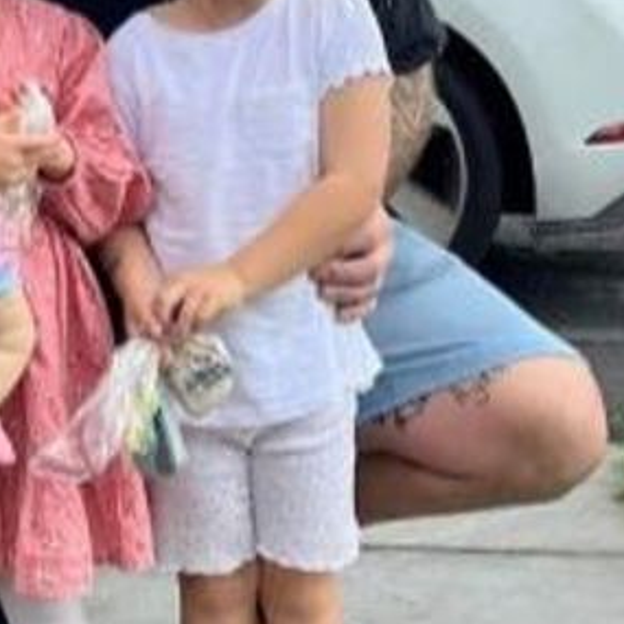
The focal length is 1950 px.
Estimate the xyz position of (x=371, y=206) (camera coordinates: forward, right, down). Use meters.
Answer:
(2.32, 0.07, -0.13)

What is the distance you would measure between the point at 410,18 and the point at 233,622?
0.91m

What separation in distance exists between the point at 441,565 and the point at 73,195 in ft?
4.80

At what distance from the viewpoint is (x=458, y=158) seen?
501 cm

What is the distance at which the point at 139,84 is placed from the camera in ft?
7.61

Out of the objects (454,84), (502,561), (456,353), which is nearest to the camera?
(456,353)

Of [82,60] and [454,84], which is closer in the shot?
[82,60]

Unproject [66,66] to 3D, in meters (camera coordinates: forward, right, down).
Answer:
(2.32, -0.29, -0.29)

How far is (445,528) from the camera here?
367cm

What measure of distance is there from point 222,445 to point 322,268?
246mm

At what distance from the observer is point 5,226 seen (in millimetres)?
2162

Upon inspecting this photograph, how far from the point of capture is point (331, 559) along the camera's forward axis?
235cm

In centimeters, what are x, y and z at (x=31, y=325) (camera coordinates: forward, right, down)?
(217, -31, 1)

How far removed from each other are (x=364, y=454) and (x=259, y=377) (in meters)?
0.48

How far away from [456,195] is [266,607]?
8.97ft

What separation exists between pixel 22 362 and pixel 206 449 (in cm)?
29

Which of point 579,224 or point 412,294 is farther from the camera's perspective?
point 579,224

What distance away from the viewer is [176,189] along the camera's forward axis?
7.60 ft

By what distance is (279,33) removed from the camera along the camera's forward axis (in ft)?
7.57

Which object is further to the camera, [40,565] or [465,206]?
[465,206]

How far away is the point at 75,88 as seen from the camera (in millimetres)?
2293

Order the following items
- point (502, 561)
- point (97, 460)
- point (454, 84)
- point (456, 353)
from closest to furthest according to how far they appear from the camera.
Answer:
point (97, 460), point (456, 353), point (502, 561), point (454, 84)

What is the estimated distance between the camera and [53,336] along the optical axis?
2.25 metres
